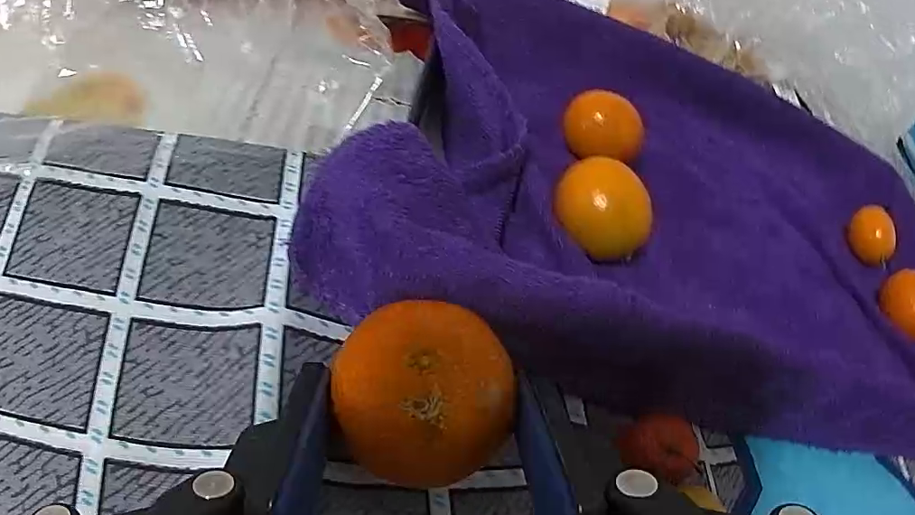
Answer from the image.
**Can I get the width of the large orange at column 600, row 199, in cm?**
Around 3.5cm across.

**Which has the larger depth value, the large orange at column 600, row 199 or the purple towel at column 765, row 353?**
The large orange, it's more distant.

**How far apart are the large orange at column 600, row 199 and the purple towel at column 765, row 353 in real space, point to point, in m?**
Looks like 0.071m.

